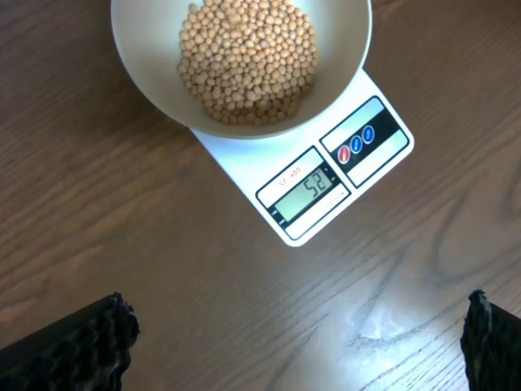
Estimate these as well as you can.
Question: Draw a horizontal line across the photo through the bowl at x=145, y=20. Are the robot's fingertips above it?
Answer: no

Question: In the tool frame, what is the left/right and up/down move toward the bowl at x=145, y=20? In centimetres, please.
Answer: left by 11.1 and up by 7.5

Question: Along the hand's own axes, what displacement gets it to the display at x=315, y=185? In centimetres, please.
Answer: right by 1.2, down by 5.6 and forward by 21.3

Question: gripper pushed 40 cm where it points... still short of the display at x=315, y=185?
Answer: no

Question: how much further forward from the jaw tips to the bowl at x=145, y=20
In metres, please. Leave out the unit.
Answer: 0.207

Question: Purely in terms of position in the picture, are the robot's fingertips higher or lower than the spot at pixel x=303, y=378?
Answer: higher

